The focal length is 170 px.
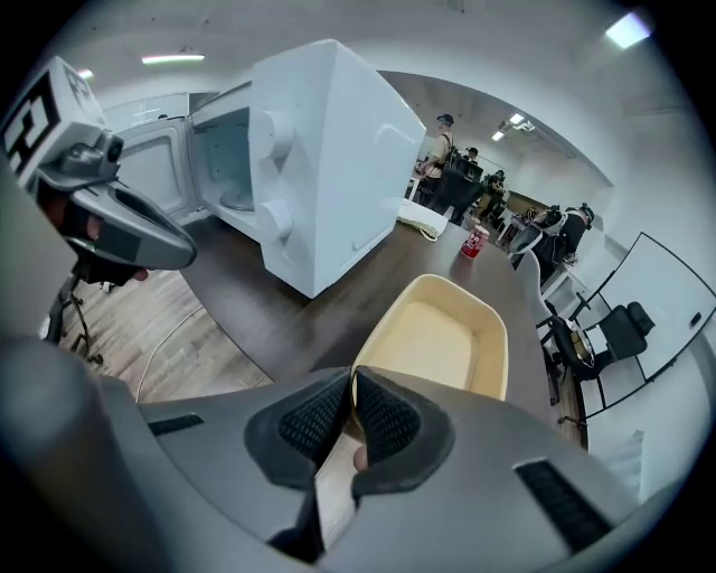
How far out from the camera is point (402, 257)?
35.5cm

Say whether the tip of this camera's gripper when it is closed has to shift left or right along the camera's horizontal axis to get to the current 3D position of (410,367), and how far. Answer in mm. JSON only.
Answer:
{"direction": "right", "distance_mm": 57}

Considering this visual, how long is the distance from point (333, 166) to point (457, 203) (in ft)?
6.609

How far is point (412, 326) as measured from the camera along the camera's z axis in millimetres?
167

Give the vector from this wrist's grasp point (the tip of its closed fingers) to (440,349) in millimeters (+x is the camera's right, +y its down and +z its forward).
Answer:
(92, 15, 50)

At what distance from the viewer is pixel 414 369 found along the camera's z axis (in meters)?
0.145

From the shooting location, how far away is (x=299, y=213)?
0.140m

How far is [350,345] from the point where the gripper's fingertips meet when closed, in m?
0.093

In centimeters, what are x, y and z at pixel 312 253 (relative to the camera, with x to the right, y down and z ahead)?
(-4.4, -3.0, 16.4)

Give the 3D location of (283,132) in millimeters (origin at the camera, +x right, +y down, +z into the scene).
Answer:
(-52, -107, 90)

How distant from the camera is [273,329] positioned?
190 millimetres

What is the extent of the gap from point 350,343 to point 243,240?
0.287m

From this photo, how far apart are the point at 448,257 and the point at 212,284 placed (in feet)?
1.644

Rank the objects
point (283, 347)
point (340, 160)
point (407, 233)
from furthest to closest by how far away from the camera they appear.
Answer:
point (407, 233), point (283, 347), point (340, 160)

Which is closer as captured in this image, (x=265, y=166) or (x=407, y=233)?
(x=265, y=166)

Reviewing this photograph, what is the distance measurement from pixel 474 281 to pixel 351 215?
1.116ft

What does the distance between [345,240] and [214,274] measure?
220mm

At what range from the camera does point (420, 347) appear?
156 millimetres

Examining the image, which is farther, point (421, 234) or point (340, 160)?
point (421, 234)

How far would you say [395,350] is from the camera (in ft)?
0.498

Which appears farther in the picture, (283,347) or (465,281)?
(465,281)

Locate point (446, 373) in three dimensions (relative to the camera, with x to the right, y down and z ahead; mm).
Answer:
(90, 90, 146)

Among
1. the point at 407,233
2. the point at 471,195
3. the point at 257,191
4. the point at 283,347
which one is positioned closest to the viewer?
the point at 257,191

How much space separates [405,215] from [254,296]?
47.5cm

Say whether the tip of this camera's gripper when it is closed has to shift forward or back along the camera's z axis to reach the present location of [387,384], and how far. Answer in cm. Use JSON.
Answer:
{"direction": "back", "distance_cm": 2.2}

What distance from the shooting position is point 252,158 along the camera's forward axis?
0.125 m

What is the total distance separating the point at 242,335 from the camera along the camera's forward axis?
0.575 ft
